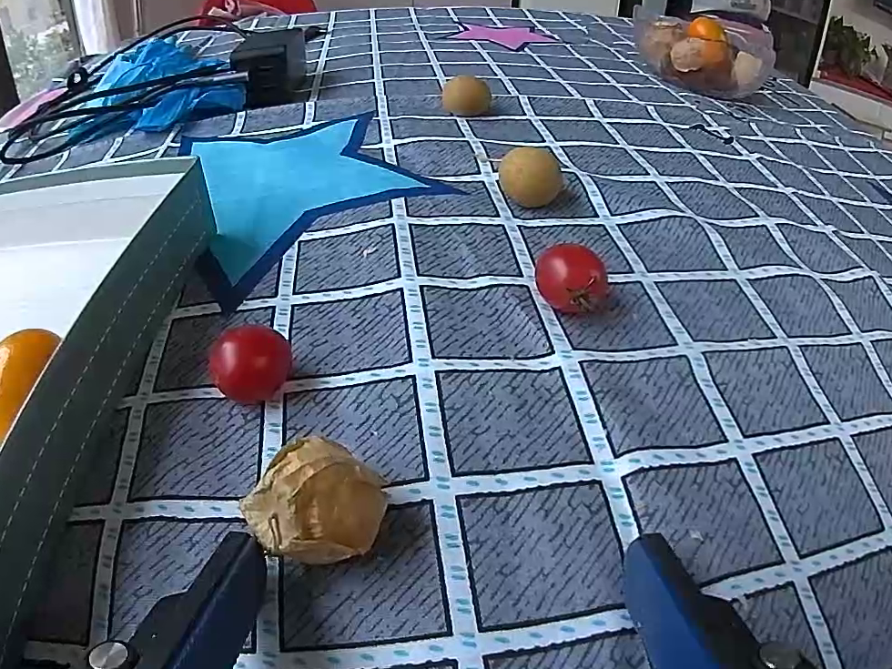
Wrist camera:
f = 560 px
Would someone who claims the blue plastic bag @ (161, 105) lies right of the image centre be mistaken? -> yes
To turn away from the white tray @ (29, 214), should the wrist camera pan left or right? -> right
